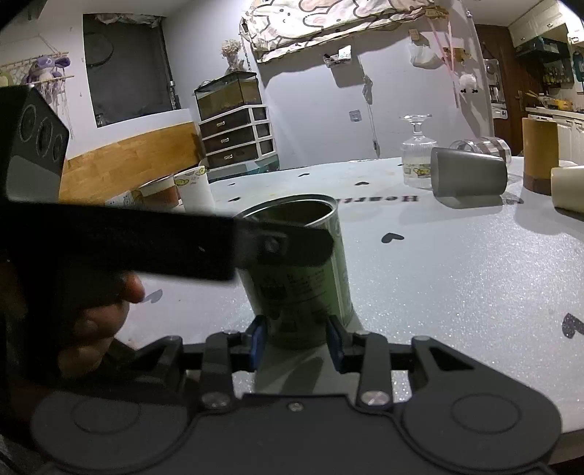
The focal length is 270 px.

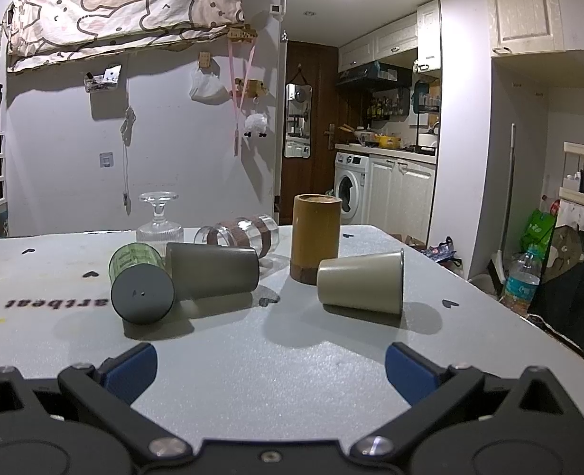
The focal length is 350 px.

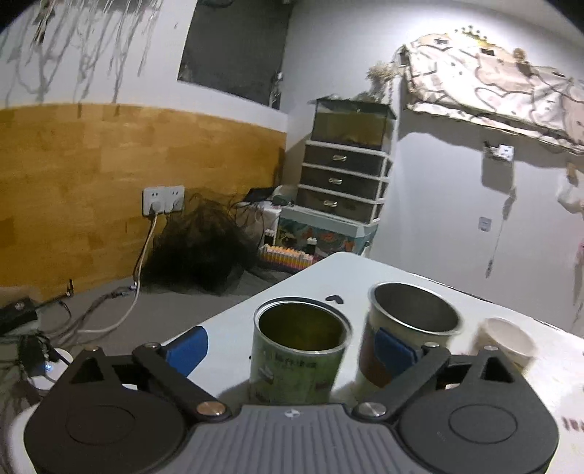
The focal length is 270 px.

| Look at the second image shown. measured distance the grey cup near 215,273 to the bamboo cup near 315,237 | 14.4 cm. |
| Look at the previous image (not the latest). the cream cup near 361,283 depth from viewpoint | 38.7 cm. |
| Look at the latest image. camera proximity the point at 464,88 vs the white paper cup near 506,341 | The white paper cup near 506,341. |
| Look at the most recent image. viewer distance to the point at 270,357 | 17.4 cm. |
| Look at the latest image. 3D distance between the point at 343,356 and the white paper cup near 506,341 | 13.9 cm. |
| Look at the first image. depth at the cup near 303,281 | 14.0 cm. |
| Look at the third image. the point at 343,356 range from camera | 18.3 cm. |
